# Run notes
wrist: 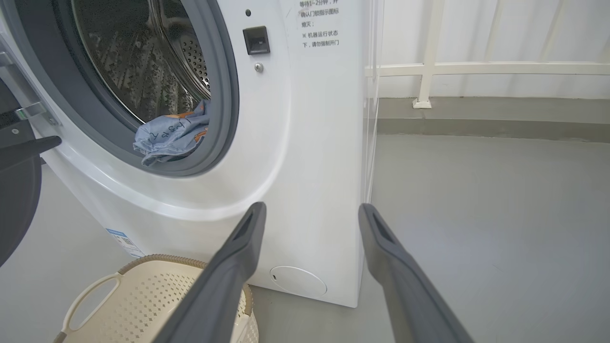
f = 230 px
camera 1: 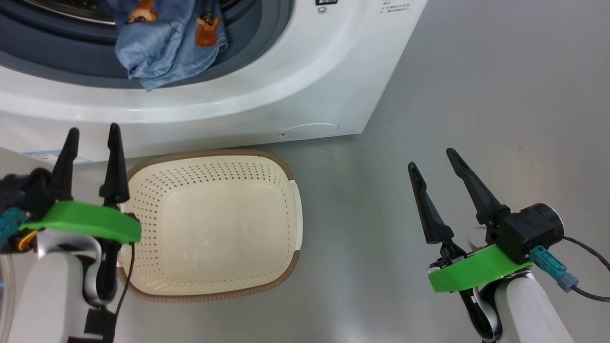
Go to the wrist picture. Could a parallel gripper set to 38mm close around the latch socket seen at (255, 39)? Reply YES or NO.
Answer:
YES
